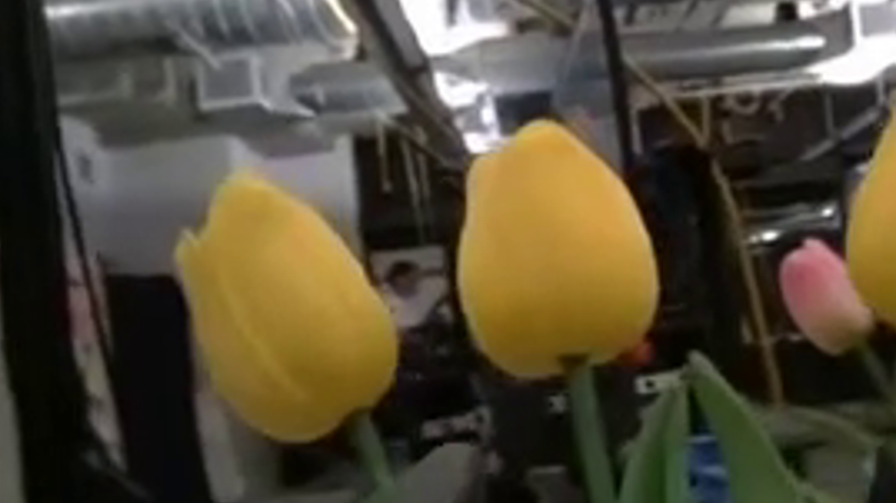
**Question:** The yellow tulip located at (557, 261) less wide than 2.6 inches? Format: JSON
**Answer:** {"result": true}

